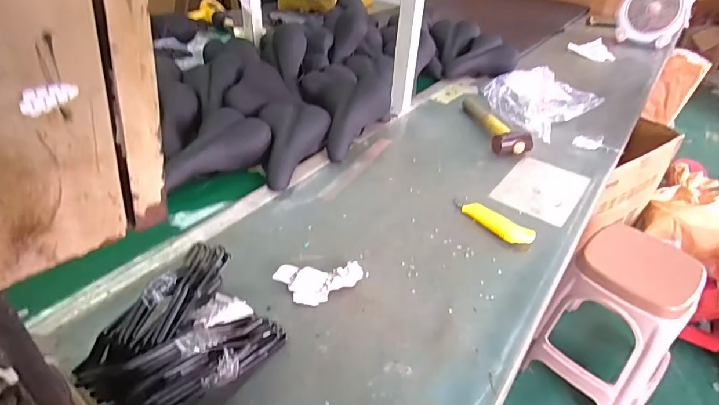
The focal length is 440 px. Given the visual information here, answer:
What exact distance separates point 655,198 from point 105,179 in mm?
2088

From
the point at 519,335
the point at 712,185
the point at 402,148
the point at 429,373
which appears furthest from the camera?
the point at 712,185

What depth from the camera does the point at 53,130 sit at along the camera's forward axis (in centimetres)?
15.7

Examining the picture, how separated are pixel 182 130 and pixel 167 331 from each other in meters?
0.542

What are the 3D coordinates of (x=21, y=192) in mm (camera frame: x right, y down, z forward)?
(-120, -4, 156)

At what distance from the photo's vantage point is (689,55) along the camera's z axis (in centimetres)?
211.0

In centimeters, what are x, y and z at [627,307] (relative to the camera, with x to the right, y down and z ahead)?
(68.2, 26.7, 111.9)

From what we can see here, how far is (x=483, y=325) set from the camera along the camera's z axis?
0.627 meters

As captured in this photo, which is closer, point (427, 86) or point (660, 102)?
point (427, 86)

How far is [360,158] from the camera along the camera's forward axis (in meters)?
0.966

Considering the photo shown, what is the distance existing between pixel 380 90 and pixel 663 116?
1.978m

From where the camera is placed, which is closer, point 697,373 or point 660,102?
point 697,373

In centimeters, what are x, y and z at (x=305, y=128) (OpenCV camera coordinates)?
(-11.6, -15.8, 93.9)

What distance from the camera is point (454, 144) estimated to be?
1.064m

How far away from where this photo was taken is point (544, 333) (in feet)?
4.356

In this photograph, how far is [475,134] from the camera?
110.1cm

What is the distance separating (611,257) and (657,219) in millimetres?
725

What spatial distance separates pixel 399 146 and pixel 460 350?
552 millimetres

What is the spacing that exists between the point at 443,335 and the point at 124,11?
553 mm

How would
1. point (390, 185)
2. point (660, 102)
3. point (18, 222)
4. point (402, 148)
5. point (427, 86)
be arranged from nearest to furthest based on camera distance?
1. point (18, 222)
2. point (390, 185)
3. point (402, 148)
4. point (427, 86)
5. point (660, 102)

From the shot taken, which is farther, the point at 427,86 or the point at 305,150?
the point at 427,86

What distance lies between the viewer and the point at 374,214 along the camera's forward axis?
81.6 centimetres

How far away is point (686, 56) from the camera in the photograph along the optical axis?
212.8 centimetres
